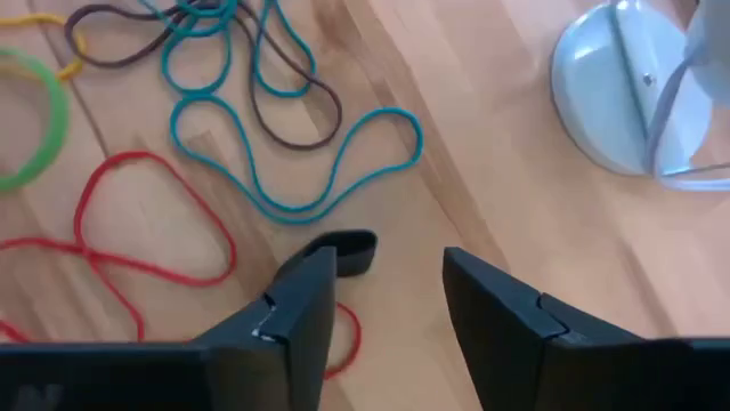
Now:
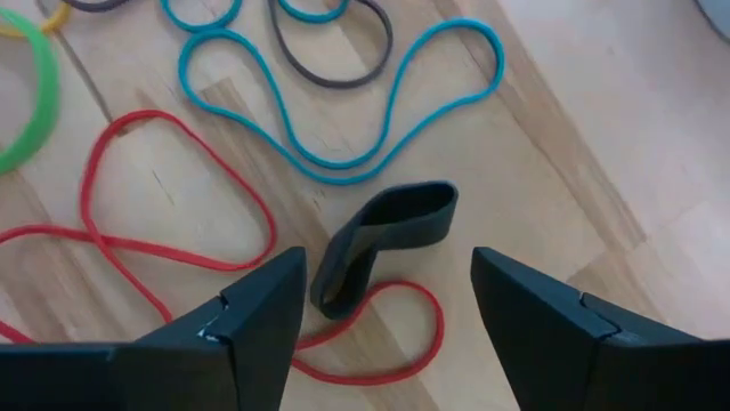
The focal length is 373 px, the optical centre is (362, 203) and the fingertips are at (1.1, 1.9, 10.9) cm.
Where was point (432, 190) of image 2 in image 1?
[360, 235]
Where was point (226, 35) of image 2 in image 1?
[212, 100]
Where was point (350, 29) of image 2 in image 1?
[310, 105]
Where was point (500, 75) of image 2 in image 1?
[419, 153]
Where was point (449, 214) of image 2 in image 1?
[371, 254]
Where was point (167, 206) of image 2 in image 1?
[147, 230]
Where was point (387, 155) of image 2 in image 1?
[330, 205]
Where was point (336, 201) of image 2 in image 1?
[285, 238]
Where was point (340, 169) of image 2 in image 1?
[292, 212]
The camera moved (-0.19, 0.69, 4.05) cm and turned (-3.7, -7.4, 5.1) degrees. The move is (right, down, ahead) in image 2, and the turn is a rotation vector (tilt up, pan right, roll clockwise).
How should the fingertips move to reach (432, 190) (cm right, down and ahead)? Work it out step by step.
Same point in image 1: (360, 235)
Lens distortion: small
With the camera's turn undone = (360, 235) rotated by (3.7, 7.4, -5.1) degrees = (410, 209)
Shift in x = 410 - 432 = -22 px
Pixels from centre = 410 - 362 = 48 px
Depth = (focal length * move right - pixels from centre * move ahead) / shift = (373 * (-0.19) - 48 * 4.05) / (-22) = (-70.87 - 194.4) / (-22) = -265.27 / (-22) = 12.1 cm
Right of the camera = (x - centre x) * depth / focal length = (432 - 362) * 12.1 / 373 = 2.3 cm
Down from the camera = (y - centre y) * depth / focal length = (190 - 203) * 12.1 / 373 = -0.4 cm
From the fingertips = (right, down, depth) - fingertips = (2.3, -0.4, 12.1) - (1.1, 1.9, 10.9) = (1.2, -2.3, 1.2) cm
Between the fingers? no
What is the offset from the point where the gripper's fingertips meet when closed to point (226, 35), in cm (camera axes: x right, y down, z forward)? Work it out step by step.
Same point in image 1: (212, 100)
Lens distortion: small
With the camera's turn undone = (212, 100) rotated by (3.7, 7.4, -5.1) degrees = (254, 90)
Shift in y = 90 - 35 = 55 px
Pixels from centre = 90 - 203 = -113 px
Depth = (focal length * move down - pixels from centre * move ahead) / shift = (373 * 0.69 - (-113) * 4.05) / 55 = (257.37 - (-457.65)) / 55 = 715.02 / 55 = 13.0 cm
Right of the camera = (x - centre x) * depth / focal length = (226 - 362) * 13.0 / 373 = -4.7 cm
Down from the camera = (y - centre y) * depth / focal length = (35 - 203) * 13.0 / 373 = -5.9 cm
From the fingertips = (right, down, depth) - fingertips = (-4.7, -5.9, 13.0) - (1.1, 1.9, 10.9) = (-5.8, -7.8, 2.1) cm
Between the fingers? no
